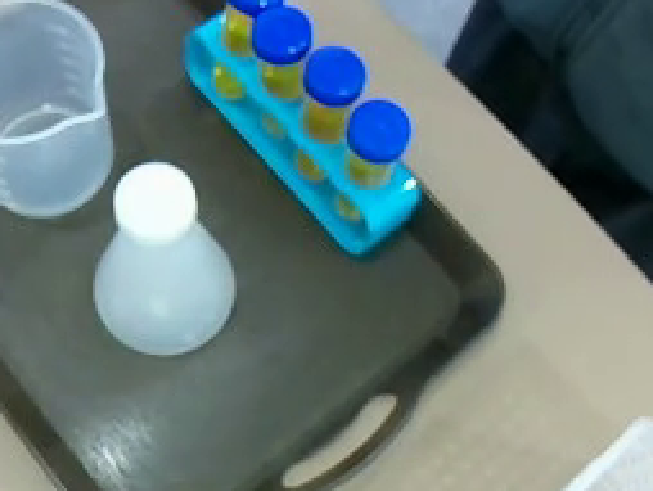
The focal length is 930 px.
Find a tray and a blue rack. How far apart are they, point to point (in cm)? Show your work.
Tray: at (173, 456), depth ≈ 54.1 cm
Blue rack: at (384, 209), depth ≈ 53.2 cm
Gap in the image plane ≈ 18.8 cm
Depth gap = 54.1 − 53.2 = 0.9 cm
Total distance = √(gap in the image plane² + depth gap²) = √(18.8² + 0.9²) = 18.8 cm
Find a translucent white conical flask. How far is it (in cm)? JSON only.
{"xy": [160, 294], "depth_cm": 50.3}
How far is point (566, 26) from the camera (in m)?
0.607
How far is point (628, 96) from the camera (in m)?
0.588
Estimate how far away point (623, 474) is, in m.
0.519
